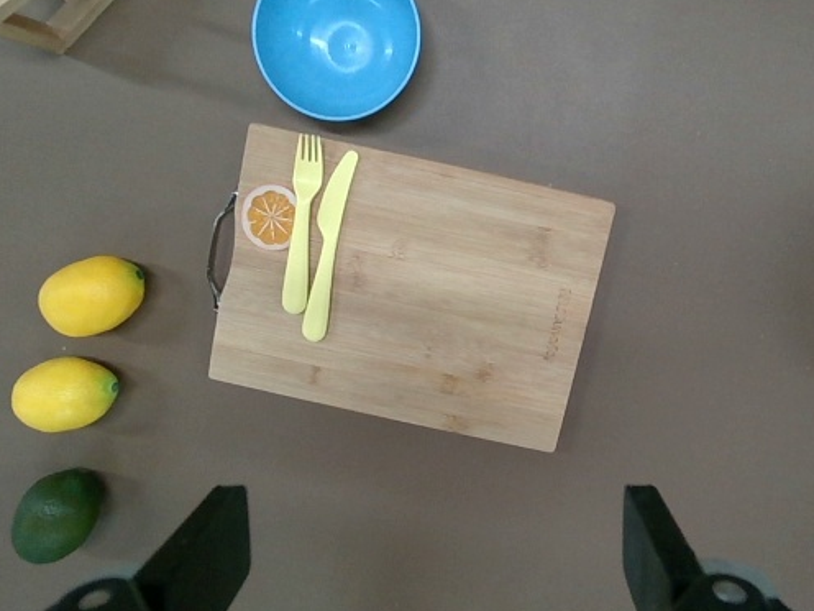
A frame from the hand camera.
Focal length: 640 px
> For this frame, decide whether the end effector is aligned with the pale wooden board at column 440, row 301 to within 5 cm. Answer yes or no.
Yes.
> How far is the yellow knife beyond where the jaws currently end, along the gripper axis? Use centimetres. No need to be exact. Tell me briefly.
40 cm more.
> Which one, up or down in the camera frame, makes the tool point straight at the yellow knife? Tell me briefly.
Up, in its own frame.
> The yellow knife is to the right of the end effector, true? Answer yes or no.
No.
